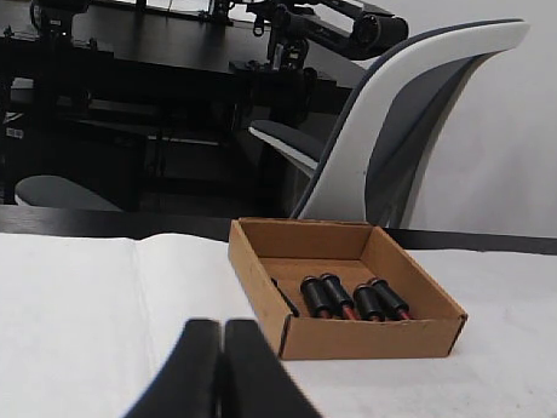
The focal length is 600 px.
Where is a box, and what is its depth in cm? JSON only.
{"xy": [286, 251], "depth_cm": 58.6}
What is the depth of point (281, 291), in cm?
52.6
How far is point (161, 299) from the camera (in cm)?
48.8
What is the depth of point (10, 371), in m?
0.385
